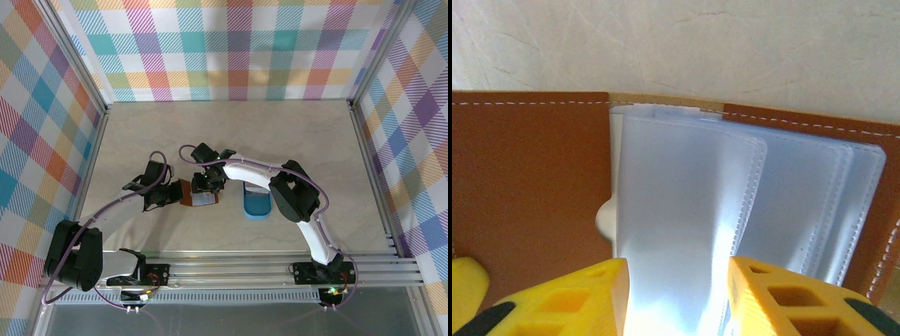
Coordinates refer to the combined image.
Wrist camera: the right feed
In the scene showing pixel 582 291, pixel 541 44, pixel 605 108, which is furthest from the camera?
pixel 541 44

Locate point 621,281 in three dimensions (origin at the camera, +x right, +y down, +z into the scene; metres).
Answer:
(-0.016, 0.034, 0.084)

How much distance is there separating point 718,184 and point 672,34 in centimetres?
5.4

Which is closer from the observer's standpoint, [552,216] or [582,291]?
[582,291]

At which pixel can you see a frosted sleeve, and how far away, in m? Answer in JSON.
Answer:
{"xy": [686, 224], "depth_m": 0.097}

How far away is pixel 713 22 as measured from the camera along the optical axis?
88mm

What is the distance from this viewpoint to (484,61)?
5.32 inches

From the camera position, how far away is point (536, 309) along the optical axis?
0.203 feet

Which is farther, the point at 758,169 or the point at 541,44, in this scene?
the point at 541,44

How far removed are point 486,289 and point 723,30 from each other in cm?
12.5

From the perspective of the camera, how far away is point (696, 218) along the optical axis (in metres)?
0.10

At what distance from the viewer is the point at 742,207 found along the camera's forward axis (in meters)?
0.09

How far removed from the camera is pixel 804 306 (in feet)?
0.20

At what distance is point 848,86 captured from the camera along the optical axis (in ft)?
0.26

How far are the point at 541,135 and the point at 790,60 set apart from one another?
0.274ft

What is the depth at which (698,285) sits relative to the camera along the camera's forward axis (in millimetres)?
102

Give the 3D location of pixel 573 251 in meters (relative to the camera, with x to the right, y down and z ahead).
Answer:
(-0.041, 0.034, 0.114)
